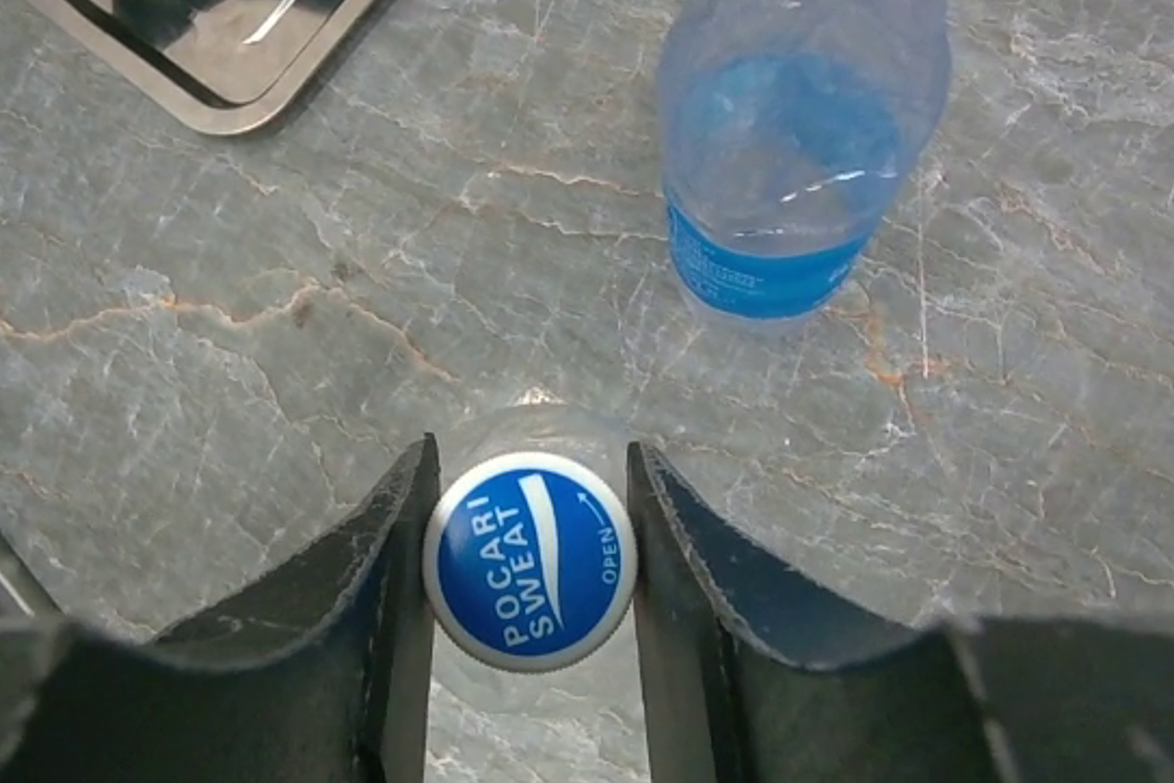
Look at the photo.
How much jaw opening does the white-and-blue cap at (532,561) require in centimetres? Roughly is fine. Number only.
3
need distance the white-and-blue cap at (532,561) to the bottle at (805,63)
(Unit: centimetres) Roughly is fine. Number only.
11
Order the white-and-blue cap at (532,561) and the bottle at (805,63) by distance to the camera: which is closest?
white-and-blue cap
